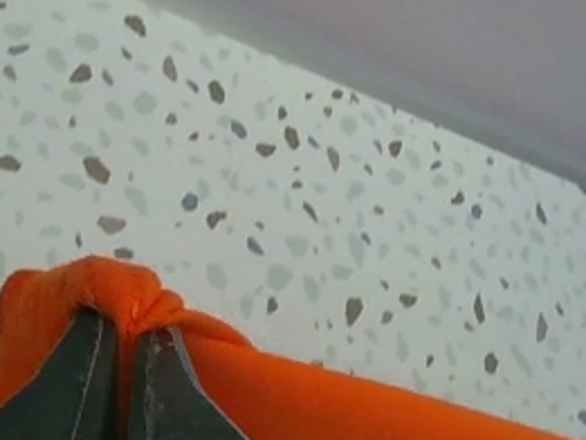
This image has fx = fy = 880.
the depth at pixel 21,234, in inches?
about 20.1 in
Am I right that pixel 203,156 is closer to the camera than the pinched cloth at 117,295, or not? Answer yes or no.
no
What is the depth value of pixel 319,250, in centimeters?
about 65.5 cm
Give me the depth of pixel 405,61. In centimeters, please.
about 76.2 cm
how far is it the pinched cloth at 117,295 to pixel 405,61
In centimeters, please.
about 65.1 cm
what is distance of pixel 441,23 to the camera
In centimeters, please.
about 71.7 cm
